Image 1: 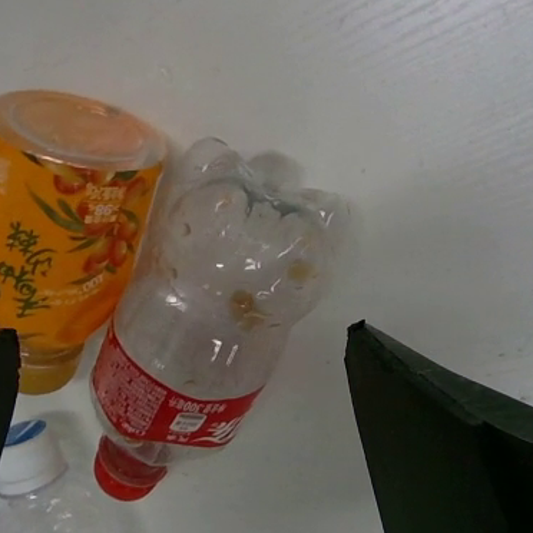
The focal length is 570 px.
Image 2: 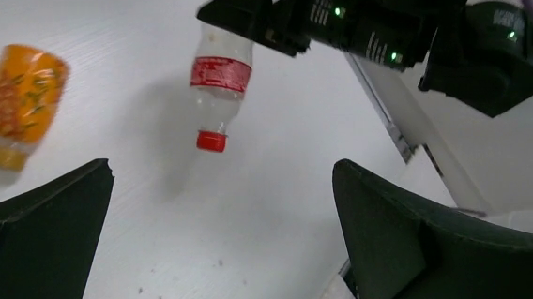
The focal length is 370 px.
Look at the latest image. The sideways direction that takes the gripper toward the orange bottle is left.
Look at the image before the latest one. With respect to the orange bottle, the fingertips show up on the right side of the frame.
